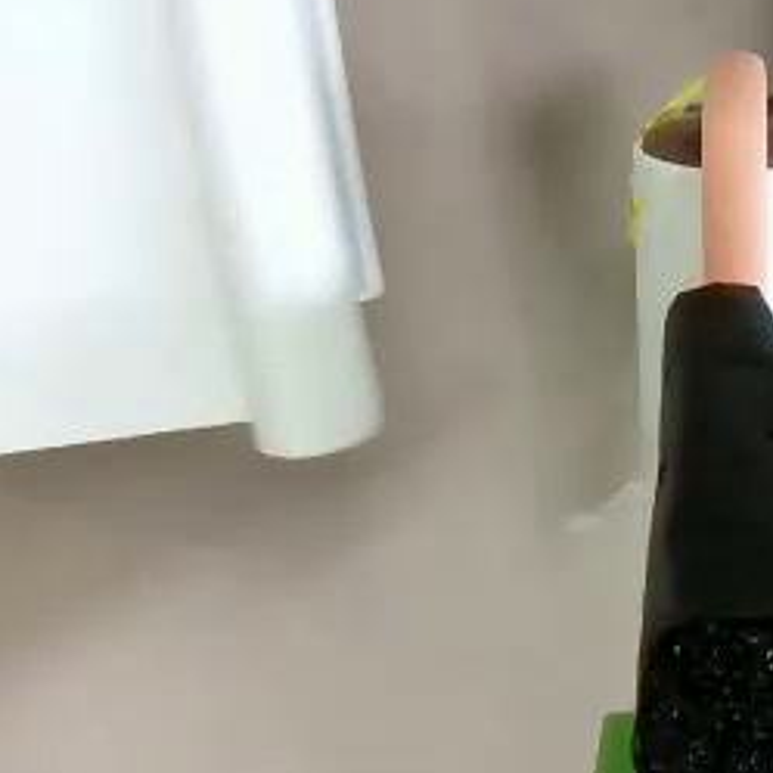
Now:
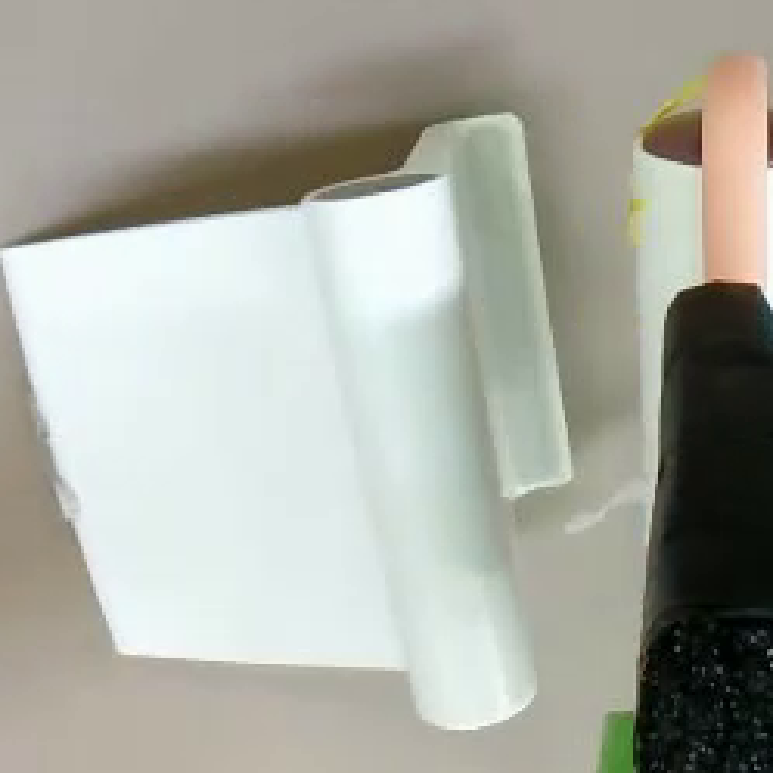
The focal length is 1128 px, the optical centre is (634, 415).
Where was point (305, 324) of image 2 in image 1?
[146, 52]
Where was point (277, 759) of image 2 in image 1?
[101, 593]
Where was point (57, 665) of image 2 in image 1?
out of view
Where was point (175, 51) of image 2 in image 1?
out of view
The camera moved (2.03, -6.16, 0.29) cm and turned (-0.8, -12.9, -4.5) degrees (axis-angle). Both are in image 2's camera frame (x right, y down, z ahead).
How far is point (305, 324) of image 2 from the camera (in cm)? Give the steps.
Match in image 1: (146, 52)
Lens distortion: too large to triangulate
Depth by eye: about 21.0 cm
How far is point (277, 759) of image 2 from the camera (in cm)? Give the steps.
Match in image 1: (101, 593)
Lens distortion: too large to triangulate
Depth by eye: about 29.5 cm
